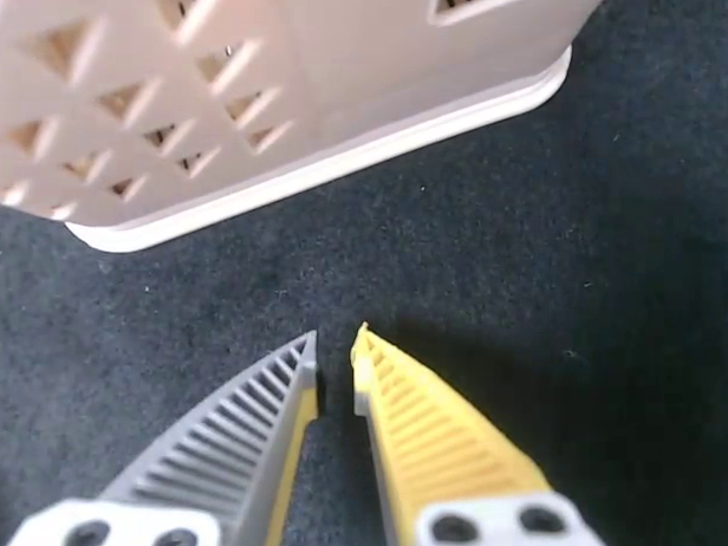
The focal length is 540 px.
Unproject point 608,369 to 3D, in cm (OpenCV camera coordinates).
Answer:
(6.2, 2.5, 14.0)

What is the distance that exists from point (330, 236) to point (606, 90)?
3.39 inches

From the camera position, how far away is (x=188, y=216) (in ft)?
0.472

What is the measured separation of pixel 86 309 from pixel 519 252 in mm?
116

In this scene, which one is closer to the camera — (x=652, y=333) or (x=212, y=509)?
(x=212, y=509)

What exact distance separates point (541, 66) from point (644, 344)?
76 mm

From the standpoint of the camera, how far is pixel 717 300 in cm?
14.2

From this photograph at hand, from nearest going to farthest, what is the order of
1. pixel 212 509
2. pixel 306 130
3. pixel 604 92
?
pixel 212 509 < pixel 306 130 < pixel 604 92

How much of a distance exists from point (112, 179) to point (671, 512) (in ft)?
0.503

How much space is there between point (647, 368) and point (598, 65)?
0.083 m

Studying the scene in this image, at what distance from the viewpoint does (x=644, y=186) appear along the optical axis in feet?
0.478

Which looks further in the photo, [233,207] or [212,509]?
[233,207]

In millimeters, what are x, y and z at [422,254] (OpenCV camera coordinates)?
(16, -5, 143)

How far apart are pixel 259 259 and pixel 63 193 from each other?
50 millimetres

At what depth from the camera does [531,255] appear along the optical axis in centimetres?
14.4

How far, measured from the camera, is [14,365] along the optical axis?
0.462 feet

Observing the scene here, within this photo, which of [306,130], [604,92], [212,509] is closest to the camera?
[212,509]

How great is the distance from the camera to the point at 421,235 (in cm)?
14.4

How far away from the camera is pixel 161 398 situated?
13.9 cm

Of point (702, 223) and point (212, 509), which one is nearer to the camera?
point (212, 509)

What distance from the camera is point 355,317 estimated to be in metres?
0.141

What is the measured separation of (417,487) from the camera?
8.8 centimetres

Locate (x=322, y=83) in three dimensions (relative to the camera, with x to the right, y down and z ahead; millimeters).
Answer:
(-8, -37, 104)
